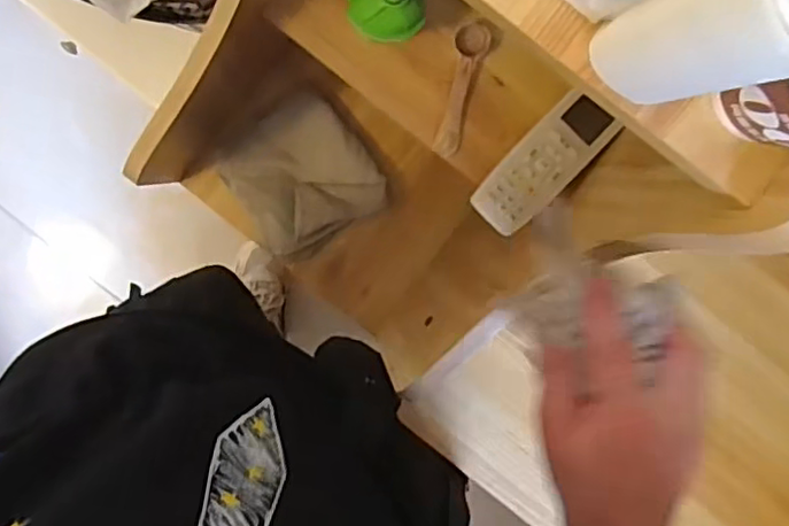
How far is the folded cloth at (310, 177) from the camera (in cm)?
82.8
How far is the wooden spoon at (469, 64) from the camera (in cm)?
59.6
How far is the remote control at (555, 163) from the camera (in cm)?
57.5
